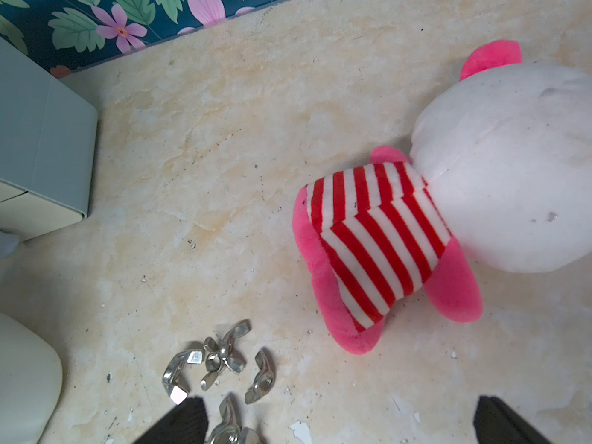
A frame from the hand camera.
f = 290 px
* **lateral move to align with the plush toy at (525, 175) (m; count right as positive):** 0.09
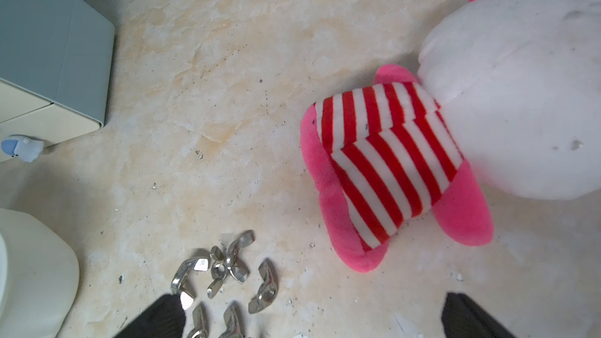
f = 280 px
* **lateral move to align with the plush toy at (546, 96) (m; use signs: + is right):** 0.11
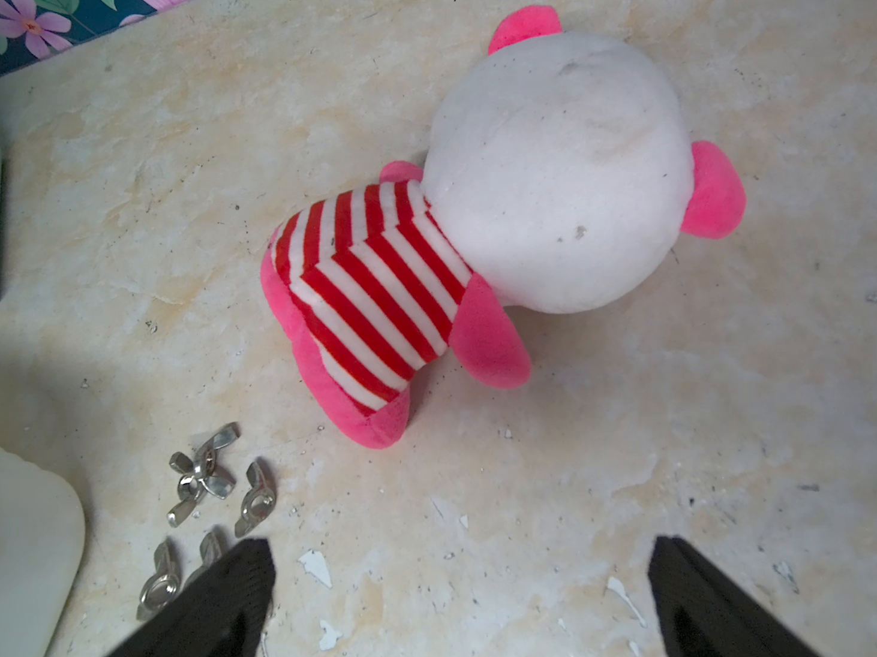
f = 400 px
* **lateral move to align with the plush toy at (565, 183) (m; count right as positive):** 0.04
